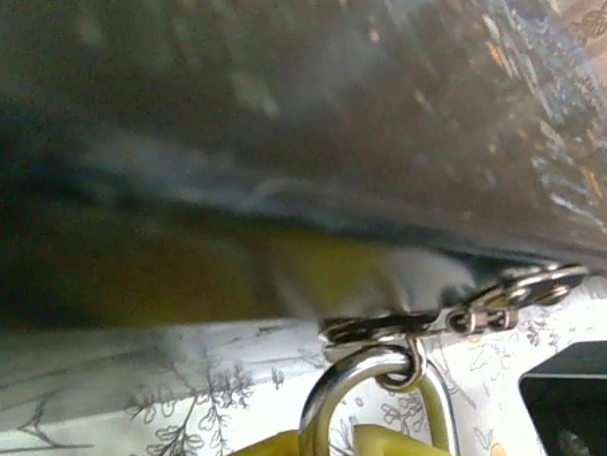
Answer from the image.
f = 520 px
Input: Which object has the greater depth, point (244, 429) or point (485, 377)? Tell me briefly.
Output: Seen from the camera, of point (244, 429) and point (485, 377) the further one is point (485, 377).
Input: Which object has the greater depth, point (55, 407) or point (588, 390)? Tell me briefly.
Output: Seen from the camera, of point (55, 407) and point (588, 390) the further one is point (588, 390).
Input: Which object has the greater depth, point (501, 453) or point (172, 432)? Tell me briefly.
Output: Seen from the camera, of point (501, 453) and point (172, 432) the further one is point (501, 453).
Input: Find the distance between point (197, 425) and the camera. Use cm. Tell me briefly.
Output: The distance from the camera to point (197, 425) is 11.1 centimeters.
